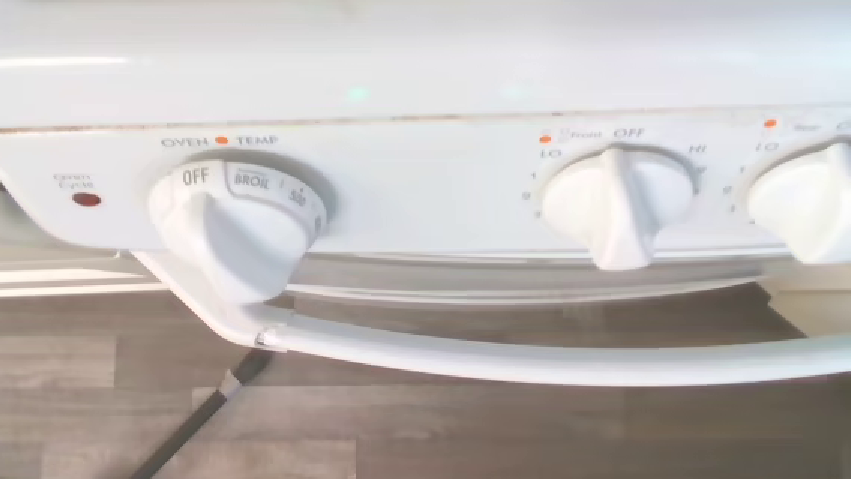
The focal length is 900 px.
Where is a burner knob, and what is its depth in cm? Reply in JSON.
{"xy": [611, 204], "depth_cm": 28.8}
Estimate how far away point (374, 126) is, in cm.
28.3
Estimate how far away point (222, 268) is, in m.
0.287
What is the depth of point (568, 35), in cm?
26.0
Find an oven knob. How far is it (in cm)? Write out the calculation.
Location: (228, 227)
Endpoints: (180, 166), (294, 267)
Apparent size = sqrt((294 - 180)^2 + (267 - 166)^2) = 152 px
True size: about 5.3 cm
Distance = focal length * true size / apparent size = 900 * 5.3 / 152 = 31.4 cm
